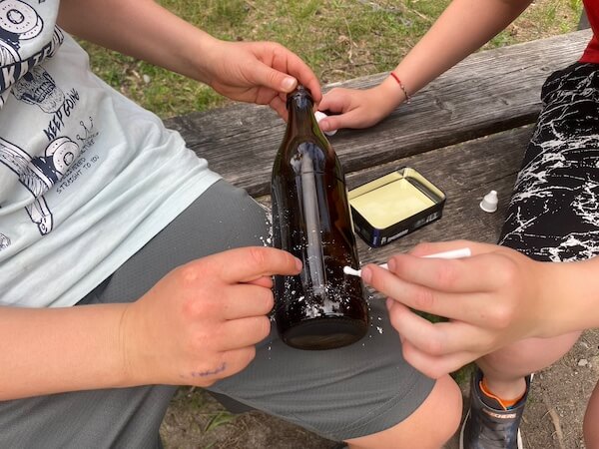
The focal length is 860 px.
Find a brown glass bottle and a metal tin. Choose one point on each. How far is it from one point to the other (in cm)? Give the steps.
Brown glass bottle: at (313, 237), depth ≈ 75.2 cm
Metal tin: at (394, 206), depth ≈ 93.6 cm
Gap in the image plane ≈ 9.7 cm
Depth gap = 93.6 − 75.2 = 18.4 cm
Straight-line distance = √(gap in the image plane² + depth gap²) = √(9.7² + 18.4²) = 20.8 cm
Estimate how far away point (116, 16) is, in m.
0.890
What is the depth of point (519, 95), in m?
1.096
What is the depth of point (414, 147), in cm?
103.0
